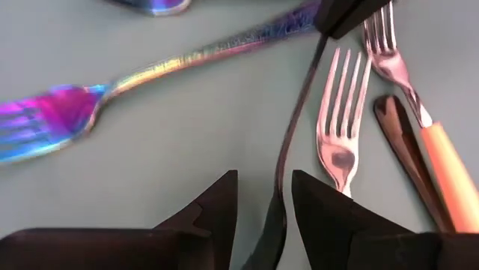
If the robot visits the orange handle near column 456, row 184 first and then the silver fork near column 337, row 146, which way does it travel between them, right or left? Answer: Left
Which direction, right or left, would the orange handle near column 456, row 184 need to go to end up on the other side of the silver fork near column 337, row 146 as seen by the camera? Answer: Left
